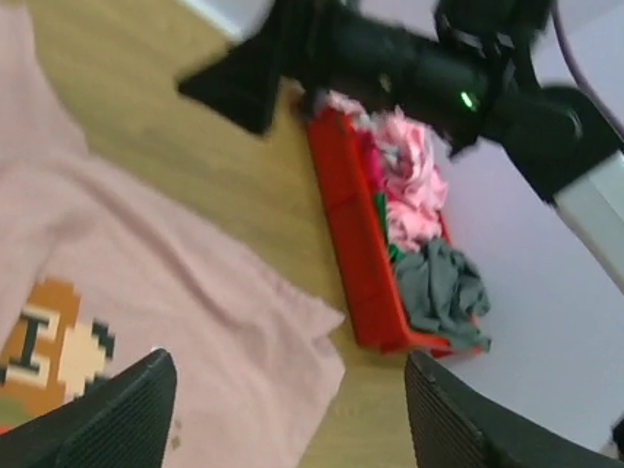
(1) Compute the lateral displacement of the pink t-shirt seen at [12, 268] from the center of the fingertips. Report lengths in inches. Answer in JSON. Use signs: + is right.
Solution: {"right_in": -7.9}
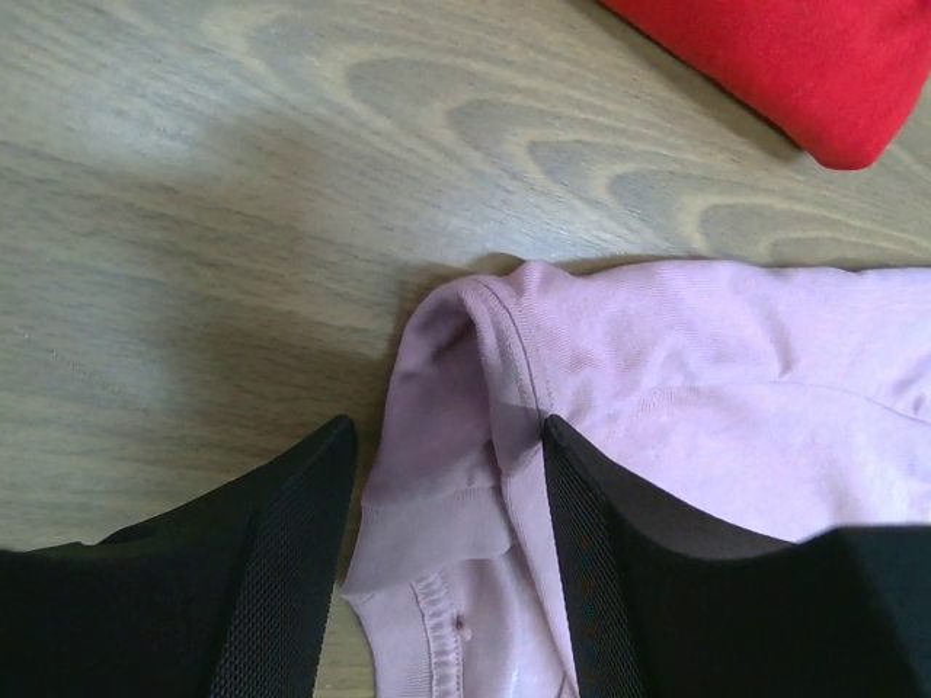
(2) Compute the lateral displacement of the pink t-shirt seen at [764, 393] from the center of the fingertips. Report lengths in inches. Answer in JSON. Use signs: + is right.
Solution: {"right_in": 4.3}
